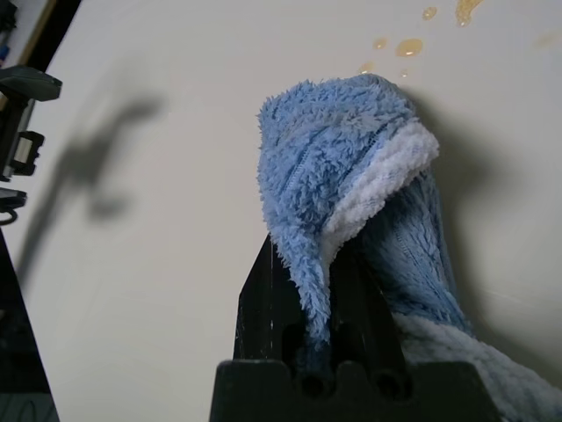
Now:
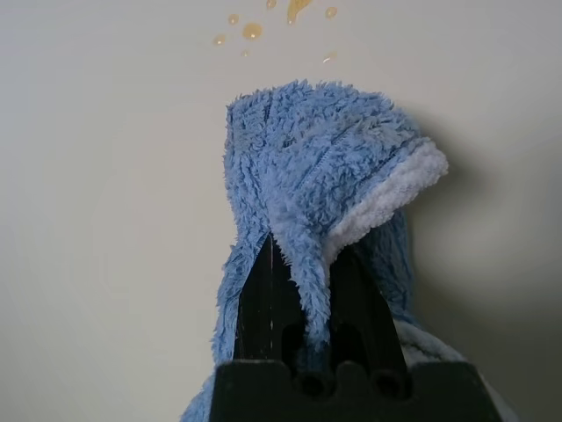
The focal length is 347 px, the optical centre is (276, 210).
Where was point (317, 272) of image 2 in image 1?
moved
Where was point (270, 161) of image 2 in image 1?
moved
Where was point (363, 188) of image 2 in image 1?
moved
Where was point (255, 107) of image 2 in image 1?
moved
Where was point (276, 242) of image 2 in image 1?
on the gripper
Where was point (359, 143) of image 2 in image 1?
moved
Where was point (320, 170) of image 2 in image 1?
moved
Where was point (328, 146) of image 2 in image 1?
moved
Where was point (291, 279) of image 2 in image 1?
on the gripper
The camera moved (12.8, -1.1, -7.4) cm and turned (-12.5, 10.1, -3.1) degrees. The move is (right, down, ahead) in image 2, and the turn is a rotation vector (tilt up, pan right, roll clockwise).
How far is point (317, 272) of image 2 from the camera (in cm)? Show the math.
Same point in image 1: it moved, so can't triangulate
Depth by eye ~ 8.5 cm
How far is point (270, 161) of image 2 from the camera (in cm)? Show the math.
Same point in image 1: it moved, so can't triangulate
Depth by eye ~ 11.1 cm
